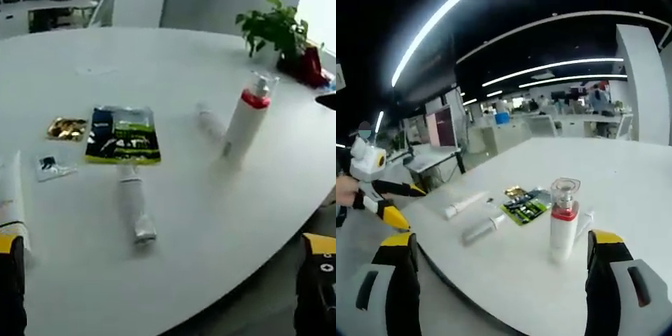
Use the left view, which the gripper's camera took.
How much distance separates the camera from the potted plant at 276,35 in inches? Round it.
31 in

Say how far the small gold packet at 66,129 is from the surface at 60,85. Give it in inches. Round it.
7 in

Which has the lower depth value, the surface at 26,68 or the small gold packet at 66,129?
the small gold packet at 66,129

